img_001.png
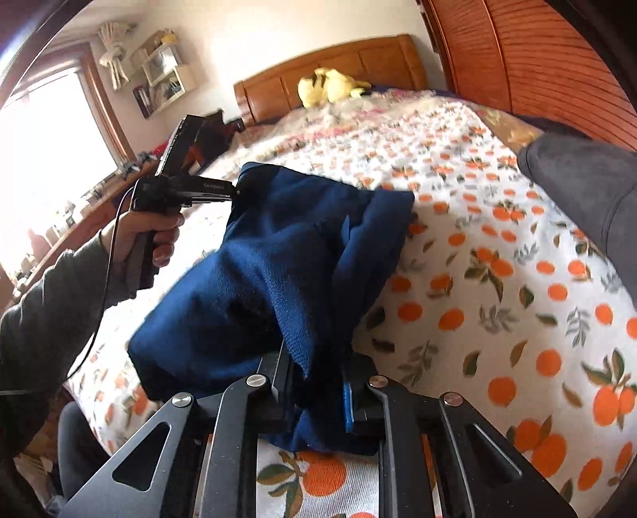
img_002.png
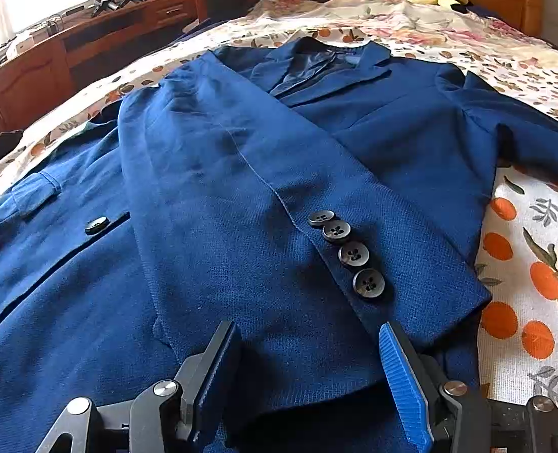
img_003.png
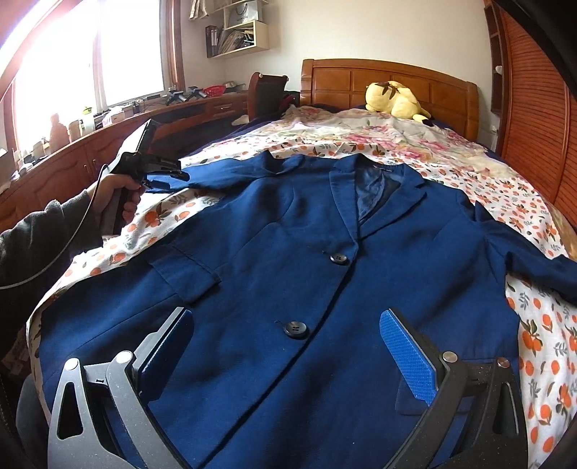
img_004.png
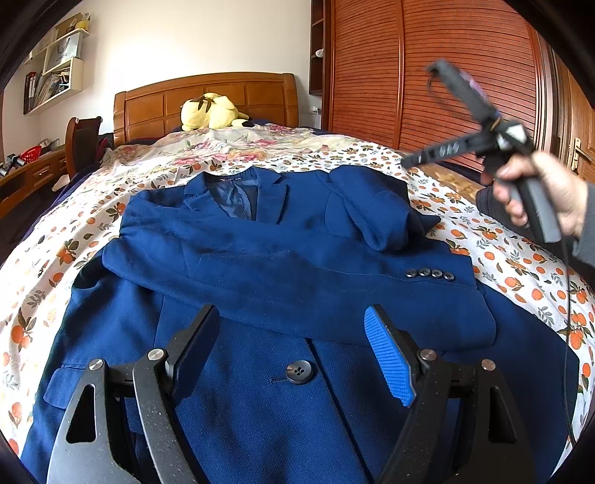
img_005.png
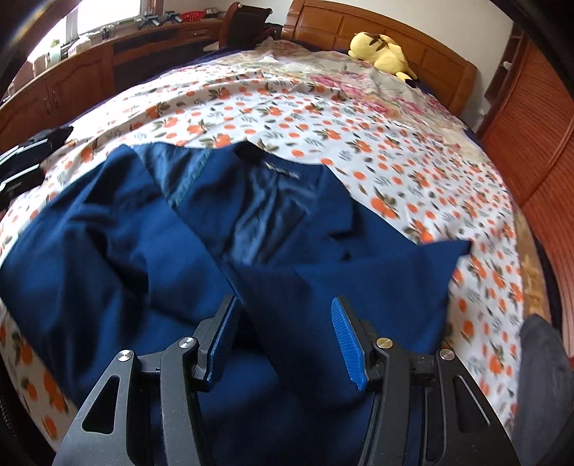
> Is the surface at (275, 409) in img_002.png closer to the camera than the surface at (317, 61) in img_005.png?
yes
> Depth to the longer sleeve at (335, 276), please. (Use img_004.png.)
0.221 metres
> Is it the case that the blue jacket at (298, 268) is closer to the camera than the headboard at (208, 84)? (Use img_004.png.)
yes
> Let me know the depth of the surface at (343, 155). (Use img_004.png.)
0.731 metres
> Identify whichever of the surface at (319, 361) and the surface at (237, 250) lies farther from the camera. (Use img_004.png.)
the surface at (237, 250)
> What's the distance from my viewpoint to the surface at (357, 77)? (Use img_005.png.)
1.005 metres
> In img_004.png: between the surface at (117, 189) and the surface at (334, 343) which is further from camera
the surface at (117, 189)
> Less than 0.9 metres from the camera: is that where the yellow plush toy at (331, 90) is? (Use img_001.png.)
no
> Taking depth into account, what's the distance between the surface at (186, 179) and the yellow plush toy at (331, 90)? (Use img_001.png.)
1.512 metres
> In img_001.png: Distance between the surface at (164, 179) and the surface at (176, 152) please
0.063 metres
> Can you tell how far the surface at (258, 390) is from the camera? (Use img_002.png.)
0.098 metres
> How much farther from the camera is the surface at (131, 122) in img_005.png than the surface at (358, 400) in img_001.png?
0.281 metres
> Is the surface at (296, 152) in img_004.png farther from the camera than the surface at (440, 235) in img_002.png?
yes
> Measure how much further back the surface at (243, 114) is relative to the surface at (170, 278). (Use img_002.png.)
0.138 metres
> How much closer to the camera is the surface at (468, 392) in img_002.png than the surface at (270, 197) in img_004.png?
0.339 metres
